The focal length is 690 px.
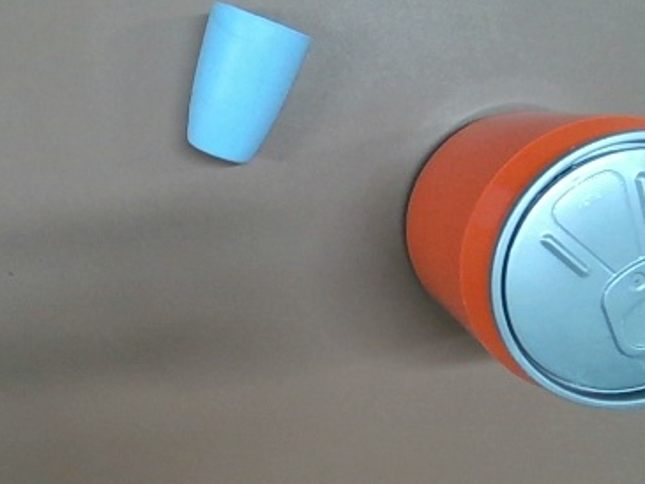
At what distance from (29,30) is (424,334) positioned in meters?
0.422

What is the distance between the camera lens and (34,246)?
1.884 feet

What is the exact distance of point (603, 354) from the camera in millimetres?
417

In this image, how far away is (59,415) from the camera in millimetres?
605

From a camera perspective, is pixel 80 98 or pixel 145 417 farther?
pixel 145 417

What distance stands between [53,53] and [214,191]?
0.170m

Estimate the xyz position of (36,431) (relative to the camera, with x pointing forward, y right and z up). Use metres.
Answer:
(0.606, -0.267, -0.177)

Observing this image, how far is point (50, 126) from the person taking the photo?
0.557m

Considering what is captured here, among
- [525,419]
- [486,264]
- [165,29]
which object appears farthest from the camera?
[525,419]

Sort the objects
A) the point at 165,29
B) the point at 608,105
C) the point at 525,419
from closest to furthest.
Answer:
the point at 165,29 < the point at 608,105 < the point at 525,419

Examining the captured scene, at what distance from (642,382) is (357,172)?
273mm

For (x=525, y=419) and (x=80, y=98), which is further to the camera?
(x=525, y=419)

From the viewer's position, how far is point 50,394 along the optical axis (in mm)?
601

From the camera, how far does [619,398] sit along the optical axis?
0.426 meters

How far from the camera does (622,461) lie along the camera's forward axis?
0.663m

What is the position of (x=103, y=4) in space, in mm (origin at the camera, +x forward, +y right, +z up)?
(544, -175, 189)

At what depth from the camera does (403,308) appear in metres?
0.615

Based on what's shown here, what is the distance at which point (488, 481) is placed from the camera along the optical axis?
0.656 m

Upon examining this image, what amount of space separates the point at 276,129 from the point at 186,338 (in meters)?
0.199

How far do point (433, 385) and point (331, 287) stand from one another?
135 millimetres

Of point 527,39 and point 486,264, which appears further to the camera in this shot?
point 527,39

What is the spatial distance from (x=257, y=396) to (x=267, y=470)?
0.077 m

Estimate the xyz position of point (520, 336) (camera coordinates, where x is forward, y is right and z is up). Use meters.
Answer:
(0.412, 0.116, -0.056)
